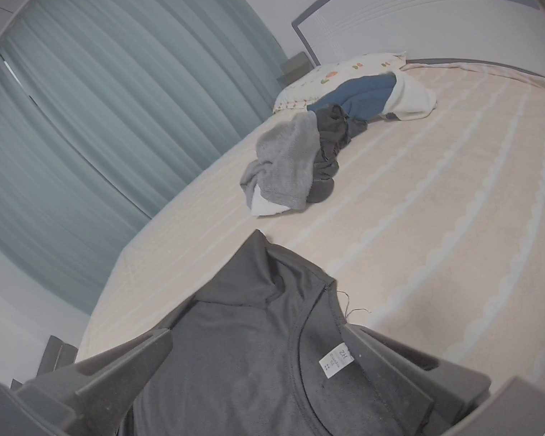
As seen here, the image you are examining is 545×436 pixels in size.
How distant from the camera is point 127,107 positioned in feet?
3.22

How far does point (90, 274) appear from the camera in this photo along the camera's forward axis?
4.193 ft

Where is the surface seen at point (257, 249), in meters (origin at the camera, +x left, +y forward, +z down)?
(0.021, 0.261, 0.044)

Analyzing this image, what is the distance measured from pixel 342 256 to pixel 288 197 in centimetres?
12.8

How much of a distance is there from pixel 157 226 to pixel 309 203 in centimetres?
87.1

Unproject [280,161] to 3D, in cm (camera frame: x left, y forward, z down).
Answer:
(-1.3, 29.3, -9.0)

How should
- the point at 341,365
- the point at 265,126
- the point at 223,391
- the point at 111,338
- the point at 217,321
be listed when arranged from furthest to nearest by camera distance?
the point at 265,126 → the point at 111,338 → the point at 217,321 → the point at 223,391 → the point at 341,365

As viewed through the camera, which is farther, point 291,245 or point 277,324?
point 291,245

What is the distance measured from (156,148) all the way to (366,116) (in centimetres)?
135.3

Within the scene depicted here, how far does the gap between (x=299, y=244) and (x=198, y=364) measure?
0.23 m

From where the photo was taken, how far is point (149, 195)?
1287 millimetres

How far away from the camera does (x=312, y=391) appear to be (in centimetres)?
12.9

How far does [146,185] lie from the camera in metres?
1.25

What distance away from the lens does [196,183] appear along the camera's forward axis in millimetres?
1007

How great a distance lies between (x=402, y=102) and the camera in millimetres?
316

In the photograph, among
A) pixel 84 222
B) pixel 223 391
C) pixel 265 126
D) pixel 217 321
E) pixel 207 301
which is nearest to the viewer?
pixel 223 391

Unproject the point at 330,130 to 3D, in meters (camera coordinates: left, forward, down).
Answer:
(-0.121, 0.365, -0.181)

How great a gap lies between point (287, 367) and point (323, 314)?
0.07m

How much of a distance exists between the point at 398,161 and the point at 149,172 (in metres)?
1.50

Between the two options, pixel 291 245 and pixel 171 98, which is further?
pixel 171 98

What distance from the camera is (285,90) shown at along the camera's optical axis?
974 mm

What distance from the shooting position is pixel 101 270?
1319mm

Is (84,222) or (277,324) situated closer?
(277,324)
